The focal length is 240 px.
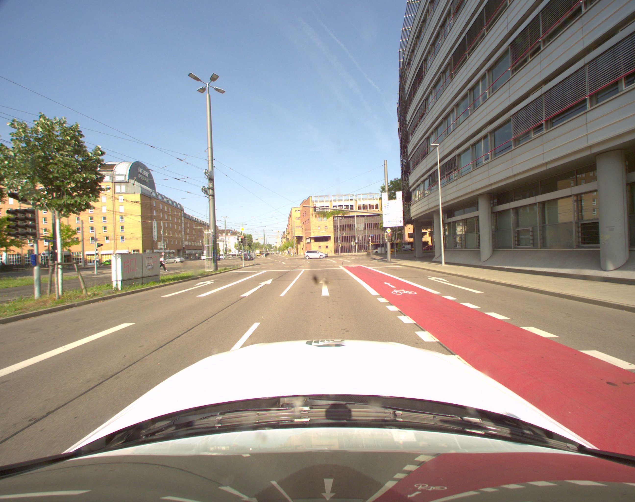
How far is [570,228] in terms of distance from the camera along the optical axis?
9.94 meters

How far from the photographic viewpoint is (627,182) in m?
7.99

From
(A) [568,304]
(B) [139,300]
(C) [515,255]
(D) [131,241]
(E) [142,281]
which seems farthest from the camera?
(D) [131,241]

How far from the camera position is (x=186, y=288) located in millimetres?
10168

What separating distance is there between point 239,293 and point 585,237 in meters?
15.7

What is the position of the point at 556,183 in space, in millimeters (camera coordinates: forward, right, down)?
(10412, 10287, -2859)

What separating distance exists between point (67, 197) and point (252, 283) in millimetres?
6828

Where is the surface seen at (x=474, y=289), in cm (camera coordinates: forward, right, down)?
(839, 538, 138)

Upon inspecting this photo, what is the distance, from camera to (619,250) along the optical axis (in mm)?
7791

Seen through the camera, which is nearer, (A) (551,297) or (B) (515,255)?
(A) (551,297)

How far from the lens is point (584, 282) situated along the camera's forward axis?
25.8ft

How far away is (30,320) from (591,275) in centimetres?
1659

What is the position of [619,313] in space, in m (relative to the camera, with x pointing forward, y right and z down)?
(5.10, 6.38, 1.35)

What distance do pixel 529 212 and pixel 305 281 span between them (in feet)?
38.8

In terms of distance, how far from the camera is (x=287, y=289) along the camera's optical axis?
30.6 feet

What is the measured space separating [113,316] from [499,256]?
54.8 feet

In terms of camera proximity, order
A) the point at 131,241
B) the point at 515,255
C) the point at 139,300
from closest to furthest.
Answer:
the point at 139,300 < the point at 515,255 < the point at 131,241

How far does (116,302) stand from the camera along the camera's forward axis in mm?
7600

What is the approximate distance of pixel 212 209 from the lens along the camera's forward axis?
17.7 meters

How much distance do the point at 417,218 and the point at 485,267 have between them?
1169 cm

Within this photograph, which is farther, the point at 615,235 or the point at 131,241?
the point at 131,241

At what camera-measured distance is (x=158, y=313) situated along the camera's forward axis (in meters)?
5.85

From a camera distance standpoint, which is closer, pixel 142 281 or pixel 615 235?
pixel 615 235
